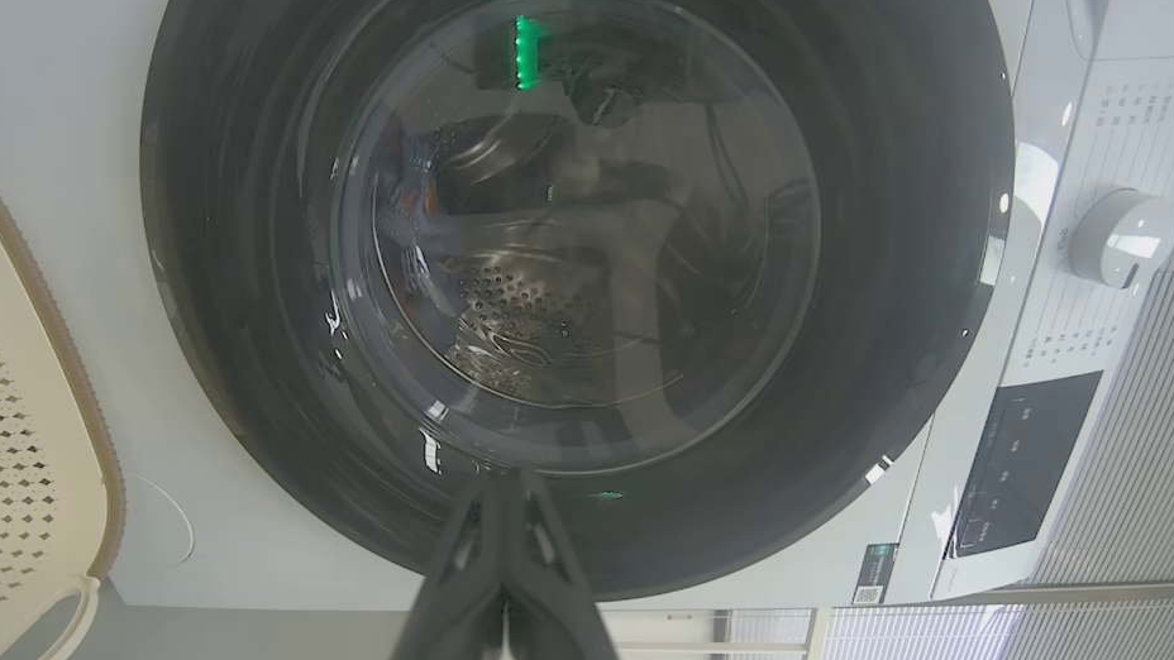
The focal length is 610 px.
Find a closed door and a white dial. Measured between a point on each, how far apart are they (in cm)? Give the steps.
Closed door: at (243, 312), depth ≈ 36.7 cm
White dial: at (1121, 239), depth ≈ 32.8 cm
Difference in the image plane ≈ 50.4 cm
Depth difference = 36.7 − 32.8 = 3.9 cm
Straight-line distance = √(difference in the image plane² + depth difference²) = √(50.4² + 3.9²) = 50.6 cm
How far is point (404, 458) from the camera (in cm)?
42.6
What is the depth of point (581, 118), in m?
0.358
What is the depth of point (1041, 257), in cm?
34.6
